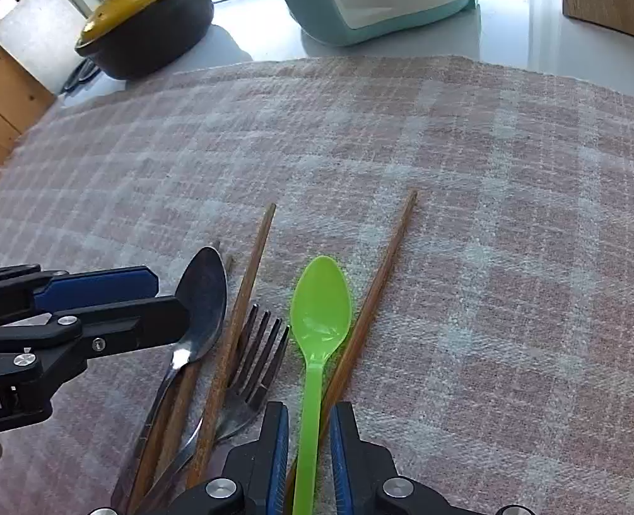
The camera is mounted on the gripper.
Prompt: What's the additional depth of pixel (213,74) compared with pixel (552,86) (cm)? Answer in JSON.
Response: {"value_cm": 11.5}

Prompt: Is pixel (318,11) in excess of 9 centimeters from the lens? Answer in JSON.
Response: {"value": true}

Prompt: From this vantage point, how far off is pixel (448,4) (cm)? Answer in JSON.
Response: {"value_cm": 24.2}

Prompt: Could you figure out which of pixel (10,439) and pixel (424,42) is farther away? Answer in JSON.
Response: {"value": "pixel (424,42)"}

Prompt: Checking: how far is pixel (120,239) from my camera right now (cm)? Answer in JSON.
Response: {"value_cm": 23.2}

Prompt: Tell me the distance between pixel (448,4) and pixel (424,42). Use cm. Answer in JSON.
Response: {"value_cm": 4.5}

